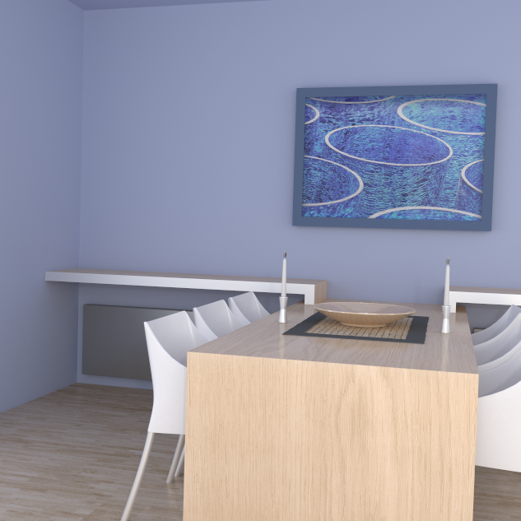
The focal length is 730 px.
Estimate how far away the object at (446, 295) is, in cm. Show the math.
Opposite edges: (447, 258), (445, 333)
True size ≈ 34.4 cm
Size in the image = √((447 − 445)² + (333 − 258)²) = 75 px
Distance from the camera = focal length × true size ÷ size in the image = 730 × 34.4 ÷ 75 = 334.8 cm
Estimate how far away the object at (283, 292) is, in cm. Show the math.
Opposite edges: (285, 251), (282, 323)
True size ≈ 34.8 cm
Size in the image = √((285 − 282)² + (323 − 251)²) = 72 px
Distance from the camera = focal length × true size ÷ size in the image = 730 × 34.8 ÷ 72 = 352.8 cm
